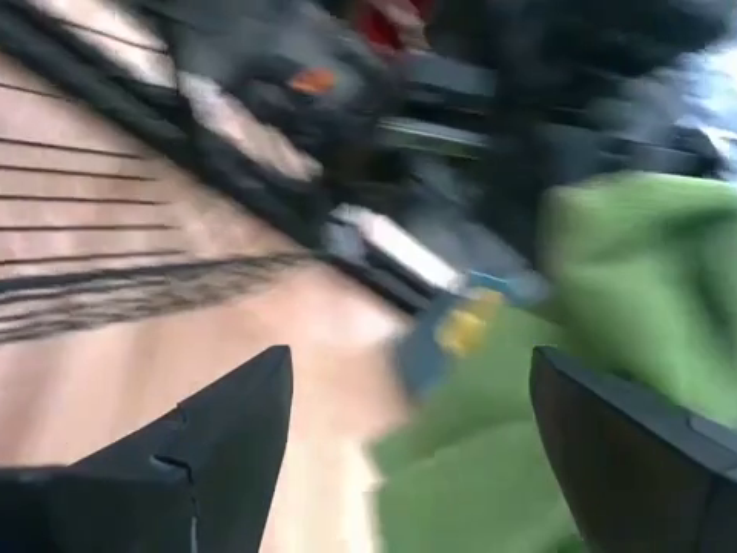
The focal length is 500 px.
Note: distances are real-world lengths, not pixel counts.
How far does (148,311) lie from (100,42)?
269 millimetres

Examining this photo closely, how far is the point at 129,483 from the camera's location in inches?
1.72

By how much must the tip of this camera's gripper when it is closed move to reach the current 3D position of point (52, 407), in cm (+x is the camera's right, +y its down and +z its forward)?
(-18.4, 5.3, 16.2)

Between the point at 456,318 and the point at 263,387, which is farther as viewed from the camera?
the point at 456,318

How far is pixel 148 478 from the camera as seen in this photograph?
49 millimetres

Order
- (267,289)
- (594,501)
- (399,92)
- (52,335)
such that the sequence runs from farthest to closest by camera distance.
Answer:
(267,289)
(52,335)
(399,92)
(594,501)

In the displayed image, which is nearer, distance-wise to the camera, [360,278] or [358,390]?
[358,390]

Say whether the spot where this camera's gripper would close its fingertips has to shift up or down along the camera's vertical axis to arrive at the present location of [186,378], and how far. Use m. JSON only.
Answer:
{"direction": "down", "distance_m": 0.052}

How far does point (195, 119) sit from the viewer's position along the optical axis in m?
0.44

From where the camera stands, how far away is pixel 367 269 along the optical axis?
1.944 feet

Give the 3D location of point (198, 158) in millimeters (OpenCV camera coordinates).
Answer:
(-158, -110, 462)

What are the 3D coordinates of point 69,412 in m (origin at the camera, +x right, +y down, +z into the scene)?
(-0.169, 0.077, 0.277)

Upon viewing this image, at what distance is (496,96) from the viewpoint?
18.8 centimetres

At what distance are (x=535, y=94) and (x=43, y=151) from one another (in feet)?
1.13

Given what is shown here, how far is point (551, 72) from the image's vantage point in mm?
185

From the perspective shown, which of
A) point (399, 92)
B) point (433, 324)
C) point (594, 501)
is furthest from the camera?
point (433, 324)

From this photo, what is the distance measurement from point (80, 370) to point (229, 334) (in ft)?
0.40

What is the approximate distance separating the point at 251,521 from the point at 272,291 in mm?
398

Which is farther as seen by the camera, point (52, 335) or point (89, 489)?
point (52, 335)

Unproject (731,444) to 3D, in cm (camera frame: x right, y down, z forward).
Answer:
(4.8, 2.2, 6.5)

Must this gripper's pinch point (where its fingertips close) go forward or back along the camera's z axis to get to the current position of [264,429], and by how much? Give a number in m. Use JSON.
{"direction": "back", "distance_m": 0.026}

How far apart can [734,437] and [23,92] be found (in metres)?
0.46

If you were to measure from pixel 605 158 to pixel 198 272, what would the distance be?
12.61 inches

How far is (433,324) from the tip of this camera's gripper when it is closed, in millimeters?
429

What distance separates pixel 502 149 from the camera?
0.640ft

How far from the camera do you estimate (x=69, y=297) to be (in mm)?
313

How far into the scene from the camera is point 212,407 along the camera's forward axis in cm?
7.3
